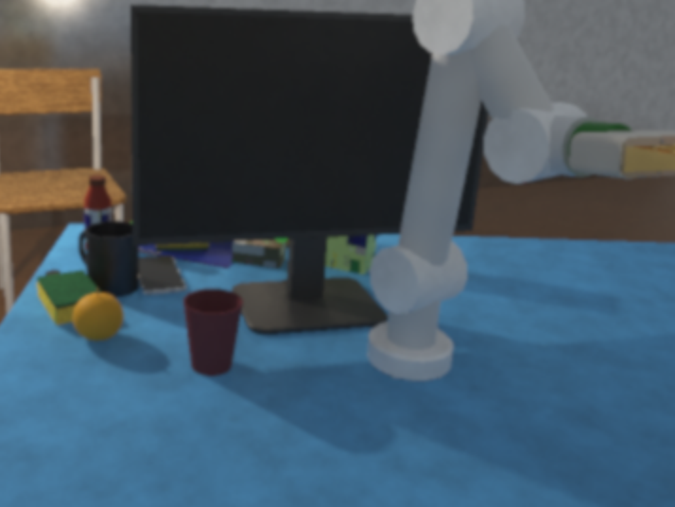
Q: Along the viewing direction, how far away is the sponge near (65, 294), in inches? Tell me briefly.
A: Depth: 41.8 inches.
Q: Which is closer to where the photo was taken from, the cup near (212, 330) or the mug near (110, 258)? Tell me briefly.
A: The cup is closest.
Q: For this image, determine the depth of the monitor near (280, 142). (in inches) Tell me briefly.
A: 41.3 inches or so.
